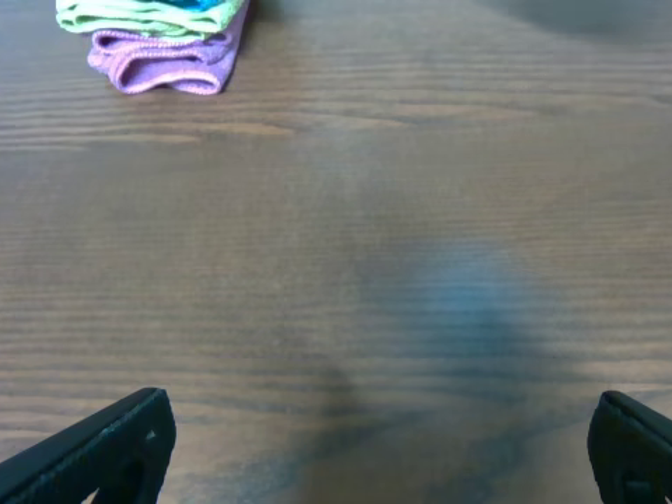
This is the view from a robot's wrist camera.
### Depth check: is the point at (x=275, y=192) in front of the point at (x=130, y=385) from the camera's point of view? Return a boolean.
false

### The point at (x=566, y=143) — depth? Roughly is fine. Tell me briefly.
Estimated at 27 centimeters.

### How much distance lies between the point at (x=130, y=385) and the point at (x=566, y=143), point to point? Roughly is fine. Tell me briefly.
I'd say 27 centimeters.

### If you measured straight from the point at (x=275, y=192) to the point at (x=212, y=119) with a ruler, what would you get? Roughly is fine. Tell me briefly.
9 centimeters

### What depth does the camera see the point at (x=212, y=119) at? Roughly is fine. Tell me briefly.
Close to 32 centimeters.

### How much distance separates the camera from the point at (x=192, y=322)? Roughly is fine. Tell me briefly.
Somewhere near 23 centimeters.

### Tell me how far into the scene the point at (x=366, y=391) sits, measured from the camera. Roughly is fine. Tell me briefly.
It's 20 centimeters away.

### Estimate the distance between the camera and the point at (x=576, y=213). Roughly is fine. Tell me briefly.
Around 24 centimeters.

